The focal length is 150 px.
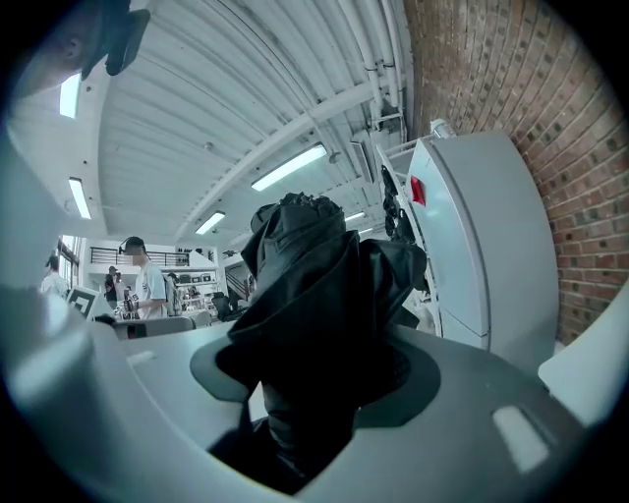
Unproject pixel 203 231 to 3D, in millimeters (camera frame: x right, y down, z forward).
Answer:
(-2518, -314, 2904)

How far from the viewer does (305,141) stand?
188.7 cm

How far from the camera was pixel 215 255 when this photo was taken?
149.91 inches

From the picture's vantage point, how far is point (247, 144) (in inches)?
66.80

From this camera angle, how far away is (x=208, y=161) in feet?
5.634

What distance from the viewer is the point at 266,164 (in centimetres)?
214.8

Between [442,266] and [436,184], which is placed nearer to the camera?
[436,184]

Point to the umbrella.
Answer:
[314,286]

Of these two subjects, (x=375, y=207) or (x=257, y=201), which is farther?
(x=375, y=207)

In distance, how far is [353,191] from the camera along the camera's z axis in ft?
11.001

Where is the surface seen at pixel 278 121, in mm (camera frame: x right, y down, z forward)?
(-448, -1525, 1487)

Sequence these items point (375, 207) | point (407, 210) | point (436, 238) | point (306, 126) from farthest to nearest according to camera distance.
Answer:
point (375, 207) → point (306, 126) → point (407, 210) → point (436, 238)

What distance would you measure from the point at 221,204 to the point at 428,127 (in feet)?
11.771

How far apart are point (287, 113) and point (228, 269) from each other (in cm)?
428.2

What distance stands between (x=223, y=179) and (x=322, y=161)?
1.691 metres

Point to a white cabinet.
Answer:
(472, 246)

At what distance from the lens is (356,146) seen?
6.038ft

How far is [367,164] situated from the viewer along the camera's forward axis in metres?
2.168

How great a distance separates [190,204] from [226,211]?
2.677 ft
